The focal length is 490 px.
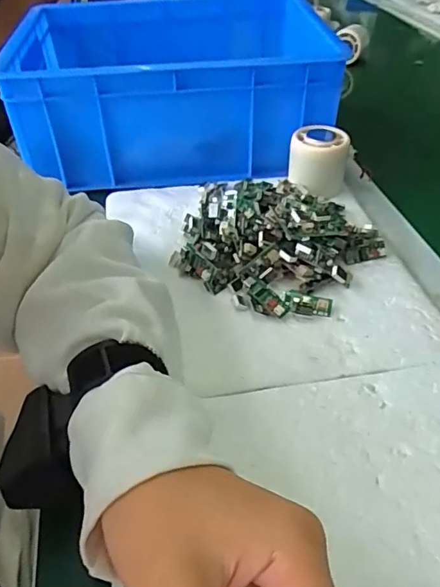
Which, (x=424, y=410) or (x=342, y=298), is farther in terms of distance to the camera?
(x=342, y=298)

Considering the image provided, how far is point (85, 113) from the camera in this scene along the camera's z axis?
0.472m

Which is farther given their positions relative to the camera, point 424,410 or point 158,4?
point 158,4

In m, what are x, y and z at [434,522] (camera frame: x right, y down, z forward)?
(0.113, 0.120, 0.257)

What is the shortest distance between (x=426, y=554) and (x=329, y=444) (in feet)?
0.238

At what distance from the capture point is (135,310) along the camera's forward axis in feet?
0.902

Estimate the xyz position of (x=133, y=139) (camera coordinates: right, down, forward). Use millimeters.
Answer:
(-91, -162, 514)

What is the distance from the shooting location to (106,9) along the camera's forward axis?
0.630 meters

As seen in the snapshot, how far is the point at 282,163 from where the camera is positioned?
21.28 inches

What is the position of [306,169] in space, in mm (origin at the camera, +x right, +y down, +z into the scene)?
(84, -122, 482)

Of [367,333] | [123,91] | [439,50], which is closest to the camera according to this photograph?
[367,333]

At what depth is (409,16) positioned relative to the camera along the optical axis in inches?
45.13

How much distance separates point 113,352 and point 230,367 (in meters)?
0.100

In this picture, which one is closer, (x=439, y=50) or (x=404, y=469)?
(x=404, y=469)

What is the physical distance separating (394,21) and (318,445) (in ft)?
3.850

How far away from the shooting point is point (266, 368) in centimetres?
33.4

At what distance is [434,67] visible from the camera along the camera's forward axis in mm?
1120

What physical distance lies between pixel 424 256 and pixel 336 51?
211 millimetres

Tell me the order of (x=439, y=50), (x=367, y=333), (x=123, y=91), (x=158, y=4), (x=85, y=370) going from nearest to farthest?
1. (x=85, y=370)
2. (x=367, y=333)
3. (x=123, y=91)
4. (x=158, y=4)
5. (x=439, y=50)

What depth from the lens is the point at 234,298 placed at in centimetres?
37.9

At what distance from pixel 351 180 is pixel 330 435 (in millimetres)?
332

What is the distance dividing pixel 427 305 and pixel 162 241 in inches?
9.05

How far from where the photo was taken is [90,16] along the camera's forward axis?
2.076ft
